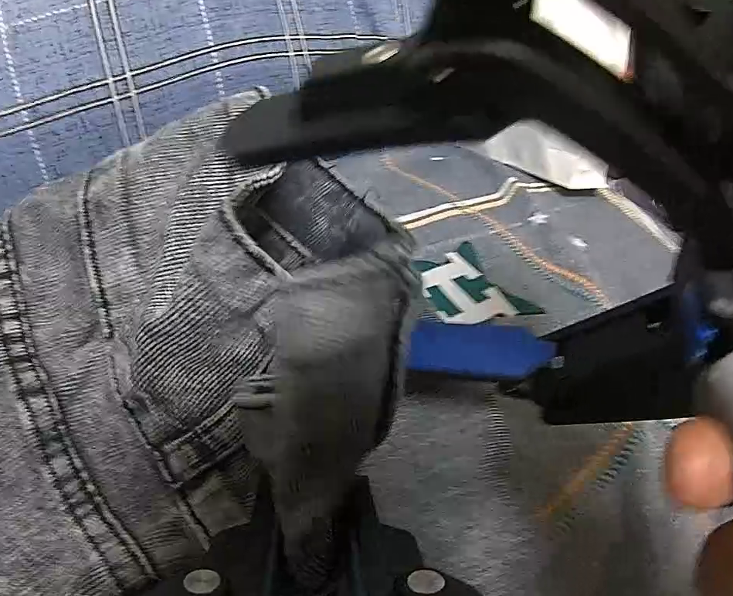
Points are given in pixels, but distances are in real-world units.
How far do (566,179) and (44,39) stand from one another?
456 millimetres

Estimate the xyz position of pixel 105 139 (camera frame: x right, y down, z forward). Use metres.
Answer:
(-0.188, -0.125, 0.302)

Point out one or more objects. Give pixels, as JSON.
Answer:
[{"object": "pants", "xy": [90, 355]}]

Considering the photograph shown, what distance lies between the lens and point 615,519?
199 millimetres

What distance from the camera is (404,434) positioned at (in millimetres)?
213

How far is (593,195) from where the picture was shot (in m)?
0.48

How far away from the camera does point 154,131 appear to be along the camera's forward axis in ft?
1.06

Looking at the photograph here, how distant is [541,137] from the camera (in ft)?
1.41

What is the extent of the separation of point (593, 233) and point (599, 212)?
6.0cm

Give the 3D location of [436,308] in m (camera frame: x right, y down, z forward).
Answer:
(0.042, 0.006, 0.280)

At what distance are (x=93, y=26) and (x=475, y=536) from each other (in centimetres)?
39.9

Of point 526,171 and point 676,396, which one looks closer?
point 676,396

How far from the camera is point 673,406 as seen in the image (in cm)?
10.9

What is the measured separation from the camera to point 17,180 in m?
0.27

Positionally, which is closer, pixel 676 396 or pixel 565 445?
pixel 676 396

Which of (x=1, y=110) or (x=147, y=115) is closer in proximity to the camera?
(x=1, y=110)

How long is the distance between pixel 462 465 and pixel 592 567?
8.3cm

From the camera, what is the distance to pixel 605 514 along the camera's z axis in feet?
0.66
